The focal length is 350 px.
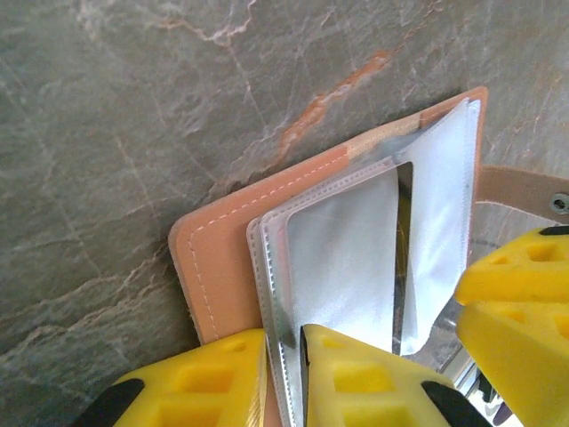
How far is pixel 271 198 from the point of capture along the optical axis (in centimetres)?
8.6

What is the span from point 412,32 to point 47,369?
14.0 centimetres

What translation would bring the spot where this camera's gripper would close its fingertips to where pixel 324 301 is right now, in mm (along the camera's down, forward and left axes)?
(-9, 12, -12)

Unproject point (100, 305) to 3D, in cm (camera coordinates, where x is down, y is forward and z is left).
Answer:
(1.8, 7.0, 3.6)

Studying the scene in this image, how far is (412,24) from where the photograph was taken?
0.119 meters

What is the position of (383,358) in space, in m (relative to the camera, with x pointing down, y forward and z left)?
(0.030, 0.072, -0.021)

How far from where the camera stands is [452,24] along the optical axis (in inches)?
5.38

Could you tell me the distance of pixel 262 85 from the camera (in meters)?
0.084

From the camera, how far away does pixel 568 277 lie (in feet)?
0.369

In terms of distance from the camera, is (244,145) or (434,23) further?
(434,23)

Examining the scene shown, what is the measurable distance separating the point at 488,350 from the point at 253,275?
0.080 metres

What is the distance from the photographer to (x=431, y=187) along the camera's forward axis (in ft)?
0.443

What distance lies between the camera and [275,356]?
0.310ft

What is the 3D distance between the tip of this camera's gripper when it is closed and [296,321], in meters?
0.008

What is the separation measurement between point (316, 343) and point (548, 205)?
0.454 feet

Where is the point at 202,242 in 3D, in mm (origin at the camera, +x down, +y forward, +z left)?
(6, 75, 17)

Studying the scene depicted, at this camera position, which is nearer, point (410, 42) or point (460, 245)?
point (410, 42)

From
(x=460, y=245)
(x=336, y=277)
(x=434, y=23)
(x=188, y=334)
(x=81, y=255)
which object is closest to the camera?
(x=81, y=255)

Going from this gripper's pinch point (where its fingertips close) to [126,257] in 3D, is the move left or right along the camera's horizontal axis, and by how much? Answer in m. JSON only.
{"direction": "left", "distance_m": 0.032}

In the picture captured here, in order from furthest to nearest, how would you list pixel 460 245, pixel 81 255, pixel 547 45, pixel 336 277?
pixel 547 45 → pixel 460 245 → pixel 336 277 → pixel 81 255

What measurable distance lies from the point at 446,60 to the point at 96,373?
0.158m

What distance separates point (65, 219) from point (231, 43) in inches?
1.93

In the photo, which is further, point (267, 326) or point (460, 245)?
point (460, 245)

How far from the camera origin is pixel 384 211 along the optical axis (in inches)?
4.61

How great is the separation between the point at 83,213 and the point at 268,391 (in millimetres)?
69

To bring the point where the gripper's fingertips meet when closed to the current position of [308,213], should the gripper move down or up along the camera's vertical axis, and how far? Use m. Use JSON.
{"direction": "up", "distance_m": 0.035}

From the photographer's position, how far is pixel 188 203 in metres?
0.078
